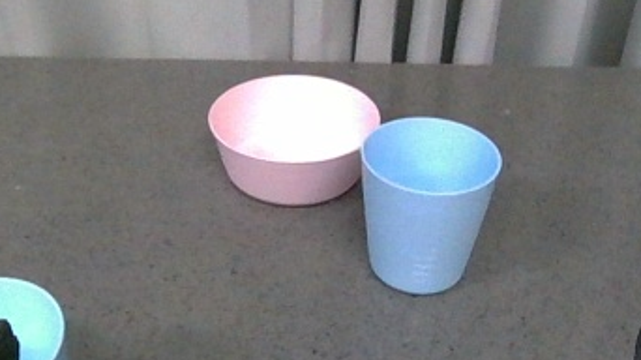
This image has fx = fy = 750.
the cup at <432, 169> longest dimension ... 4 inches
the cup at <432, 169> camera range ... 18 inches
